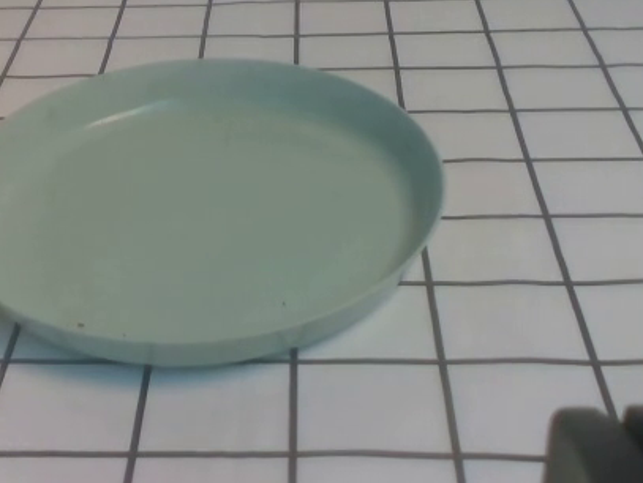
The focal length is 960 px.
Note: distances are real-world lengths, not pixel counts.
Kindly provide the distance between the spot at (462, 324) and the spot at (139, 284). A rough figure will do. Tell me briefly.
It comes to 5 inches.

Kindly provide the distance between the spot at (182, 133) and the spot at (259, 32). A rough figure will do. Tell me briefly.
It comes to 5 inches.

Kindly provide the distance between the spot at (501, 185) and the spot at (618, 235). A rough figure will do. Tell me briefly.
It comes to 2 inches.

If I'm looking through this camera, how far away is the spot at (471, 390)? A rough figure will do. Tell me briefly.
Roughly 12 inches.

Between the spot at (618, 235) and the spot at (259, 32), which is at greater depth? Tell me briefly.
I think the spot at (259, 32).

